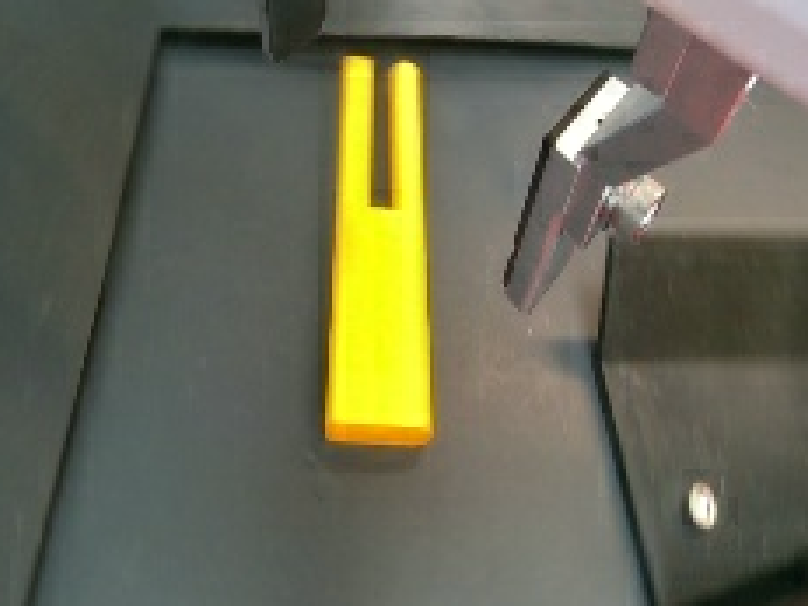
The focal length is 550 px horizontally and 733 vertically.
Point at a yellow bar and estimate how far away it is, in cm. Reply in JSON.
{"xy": [379, 362], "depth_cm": 20.8}
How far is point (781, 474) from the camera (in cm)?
20.7
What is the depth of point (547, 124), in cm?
29.3
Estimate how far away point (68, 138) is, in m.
0.228
